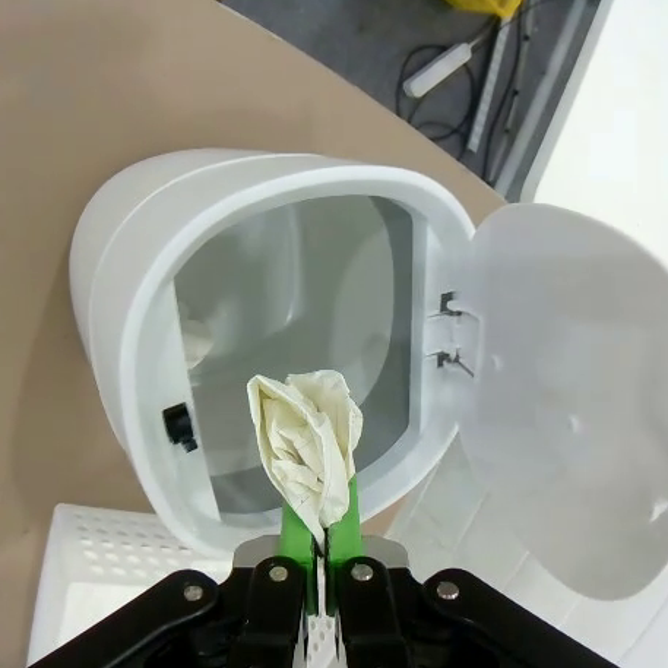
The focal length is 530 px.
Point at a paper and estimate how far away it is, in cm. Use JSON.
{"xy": [306, 417], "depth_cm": 12.2}
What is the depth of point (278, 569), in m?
0.099
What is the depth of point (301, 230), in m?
0.277
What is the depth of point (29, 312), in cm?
22.8
